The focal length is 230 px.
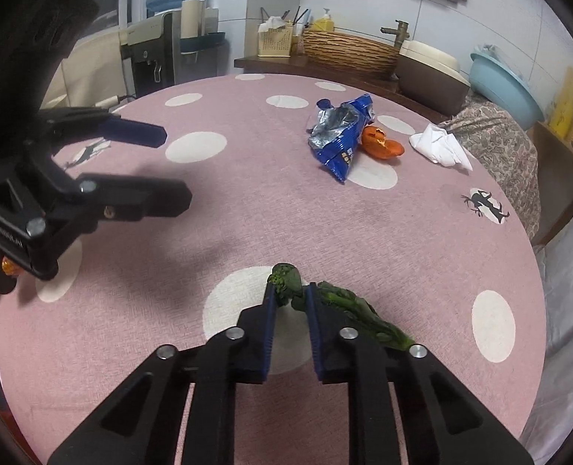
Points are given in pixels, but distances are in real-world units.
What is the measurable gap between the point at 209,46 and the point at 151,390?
98.9 centimetres

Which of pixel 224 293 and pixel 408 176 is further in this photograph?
pixel 408 176

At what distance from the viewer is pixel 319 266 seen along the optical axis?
0.151 meters

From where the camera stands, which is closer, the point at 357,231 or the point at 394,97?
the point at 357,231

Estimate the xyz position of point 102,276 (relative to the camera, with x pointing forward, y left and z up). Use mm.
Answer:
(127, 137, -32)

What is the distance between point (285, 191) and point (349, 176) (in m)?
0.069

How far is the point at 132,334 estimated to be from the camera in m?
0.107

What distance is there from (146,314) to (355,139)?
221 millimetres

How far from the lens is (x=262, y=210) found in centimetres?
17.8

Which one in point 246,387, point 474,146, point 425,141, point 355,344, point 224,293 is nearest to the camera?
point 355,344

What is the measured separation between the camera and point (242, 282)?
139mm

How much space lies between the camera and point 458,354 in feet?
0.361

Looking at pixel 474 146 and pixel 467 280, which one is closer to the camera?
pixel 467 280

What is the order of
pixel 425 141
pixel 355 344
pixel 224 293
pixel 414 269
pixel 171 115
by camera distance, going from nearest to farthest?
pixel 355 344
pixel 224 293
pixel 414 269
pixel 425 141
pixel 171 115

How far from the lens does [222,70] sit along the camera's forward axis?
0.813m

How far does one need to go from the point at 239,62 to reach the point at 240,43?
10.5 cm

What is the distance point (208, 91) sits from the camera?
0.368m

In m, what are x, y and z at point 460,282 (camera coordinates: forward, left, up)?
(0.147, -0.145, -0.042)

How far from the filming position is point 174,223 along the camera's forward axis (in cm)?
16.3

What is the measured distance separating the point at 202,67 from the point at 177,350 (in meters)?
1.053

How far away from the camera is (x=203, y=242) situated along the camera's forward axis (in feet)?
0.510

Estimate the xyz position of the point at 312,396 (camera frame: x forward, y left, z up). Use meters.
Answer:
(0.099, -0.013, -0.088)

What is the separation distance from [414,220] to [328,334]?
0.513ft
